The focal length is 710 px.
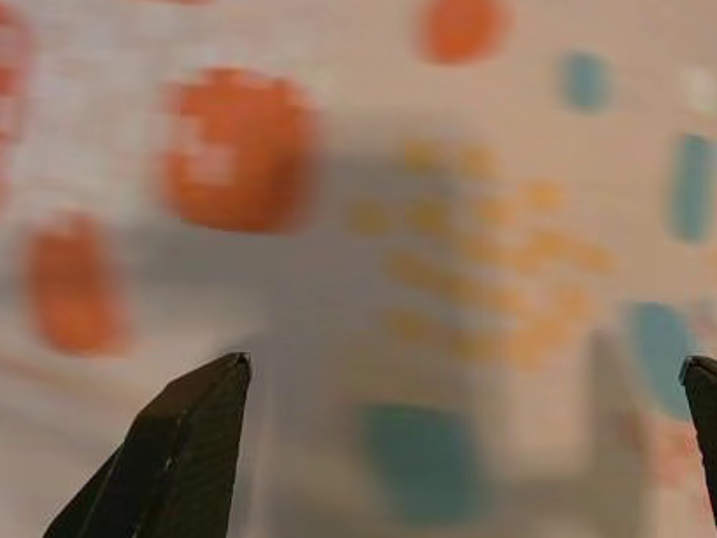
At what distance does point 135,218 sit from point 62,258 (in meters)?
0.02

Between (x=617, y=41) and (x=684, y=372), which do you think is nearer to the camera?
(x=684, y=372)

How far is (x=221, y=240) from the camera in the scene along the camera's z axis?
0.14 m

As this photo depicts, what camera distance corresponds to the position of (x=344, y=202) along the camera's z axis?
0.15 metres

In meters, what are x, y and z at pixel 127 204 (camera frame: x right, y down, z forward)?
(-0.046, -0.013, 0.145)

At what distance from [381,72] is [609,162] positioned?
2.19 inches

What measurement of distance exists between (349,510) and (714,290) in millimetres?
102

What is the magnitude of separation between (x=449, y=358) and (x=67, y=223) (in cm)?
8.0

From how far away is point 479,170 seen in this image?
0.15 m

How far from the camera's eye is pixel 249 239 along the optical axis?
0.475 ft

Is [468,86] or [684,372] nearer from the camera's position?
[684,372]

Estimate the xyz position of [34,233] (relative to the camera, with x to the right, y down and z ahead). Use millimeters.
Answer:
(-63, -7, 143)

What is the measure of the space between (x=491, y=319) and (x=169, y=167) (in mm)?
72

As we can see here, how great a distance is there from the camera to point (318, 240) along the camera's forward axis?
14.6 centimetres

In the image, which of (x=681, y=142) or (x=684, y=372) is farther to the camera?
(x=681, y=142)

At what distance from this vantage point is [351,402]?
0.14 metres

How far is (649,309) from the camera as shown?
0.515ft

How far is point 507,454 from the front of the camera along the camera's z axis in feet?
0.47

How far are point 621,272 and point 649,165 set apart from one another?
28mm

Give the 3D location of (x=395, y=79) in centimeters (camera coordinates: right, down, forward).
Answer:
(0.8, -4.0, 15.1)

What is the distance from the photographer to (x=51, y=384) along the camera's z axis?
14.0cm
